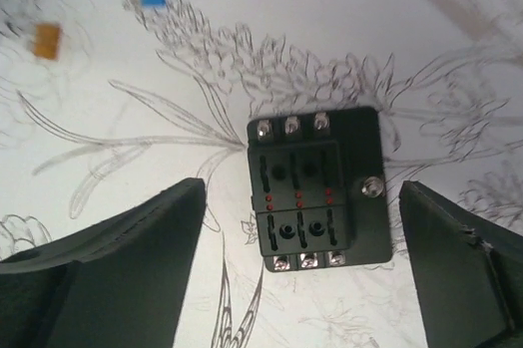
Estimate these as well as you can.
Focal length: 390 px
Q1. Could you estimate how far the tiny orange fuse at (x=47, y=32) is from the fingertips of the gripper?
A1. ~0.179 m.

